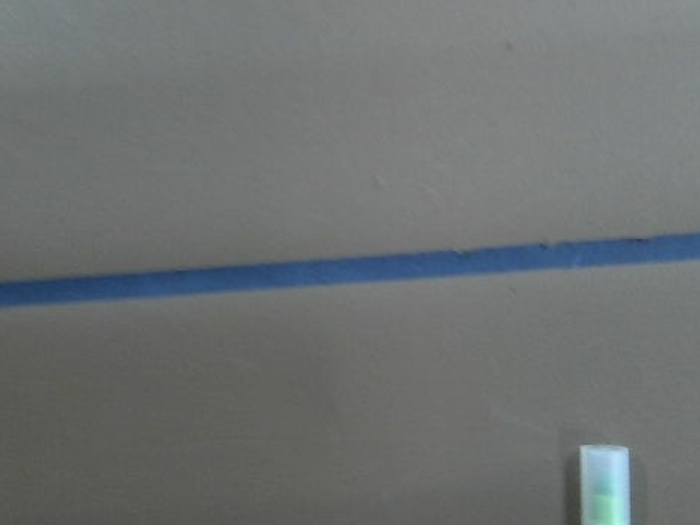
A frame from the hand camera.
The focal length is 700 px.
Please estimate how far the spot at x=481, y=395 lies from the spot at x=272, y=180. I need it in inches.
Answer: 4.3in.
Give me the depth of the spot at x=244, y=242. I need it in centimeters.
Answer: 26.1cm.
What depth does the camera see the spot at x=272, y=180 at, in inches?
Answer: 10.4in.
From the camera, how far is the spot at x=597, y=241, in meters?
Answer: 0.250m.
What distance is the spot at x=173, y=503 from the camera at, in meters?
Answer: 0.250m.
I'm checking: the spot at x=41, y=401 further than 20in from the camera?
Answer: No.
